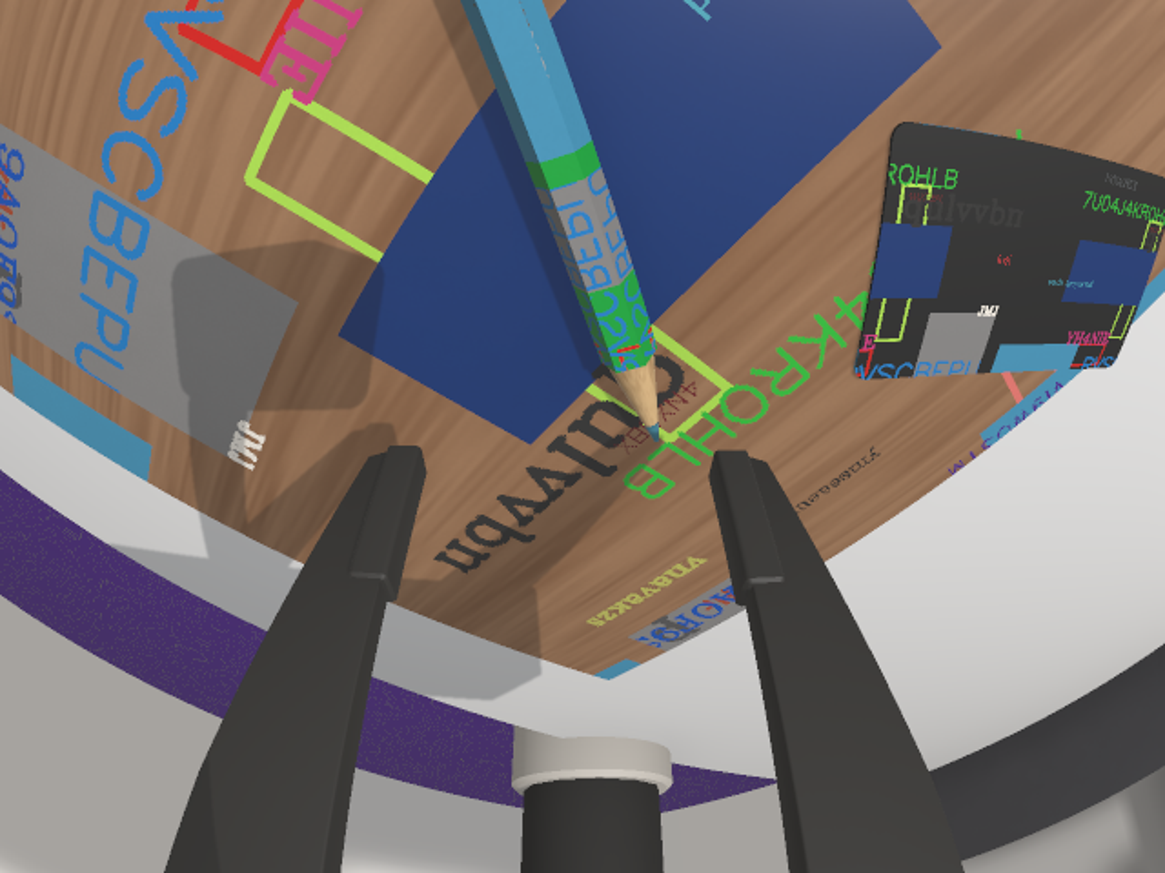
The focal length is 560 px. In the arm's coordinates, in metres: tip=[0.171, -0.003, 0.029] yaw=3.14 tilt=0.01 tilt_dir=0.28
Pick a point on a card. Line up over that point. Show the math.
Card: at (1005, 257)
Spot straight below the gripper: (569, 380)
Offset right in the picture ≈ 0.087 m
Offset up in the picture ≈ 0.036 m
Picture right, in the arm's axes = (cos(yaw), sin(yaw)) = (cos(3.14), sin(3.14)) = (-1.000, 0.002)
Picture up, in the arm's axes = (-sin(yaw), cos(yaw)) = (-0.002, -1.000)
Move = offset right × picture right + offset up × picture up = 0.087 × (-1.000, 0.002) + 0.036 × (-0.002, -1.000) = (-0.087, -0.036) m
New position = tip + move = (0.171, -0.003) + (-0.087, -0.036) = (0.084, -0.039) m
Length of the move = √((-0.087)² + (-0.036)²) = 0.094 m
Lined up before the move (within 0.02 m)? 0.094 ≥ 0.02, so no
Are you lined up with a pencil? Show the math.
Pencil: at (570, 188)
Spot straight below the gripper: (569, 380)
Offset right in the picture ≈ 0.000 m
Offset up in the picture ≈ 0.041 m
Picture right, in the arm's axes = (cos(yaw), sin(yaw)) = (cos(3.14), sin(3.14)) = (-1.000, 0.002)
Picture up, in the arm's axes = (-sin(yaw), cos(yaw)) = (-0.002, -1.000)
Move = offset right × picture right + offset up × picture up = 0.000 × (-1.000, 0.002) + 0.041 × (-0.002, -1.000) = (0.000, -0.041) m
New position = tip + move = (0.171, -0.003) + (0.000, -0.041) = (0.171, -0.044) m
Length of the move = √(0.000² + (-0.041)²) = 0.041 m
Lined up (within 0.02 m)? 0.041 ≥ 0.02, so no
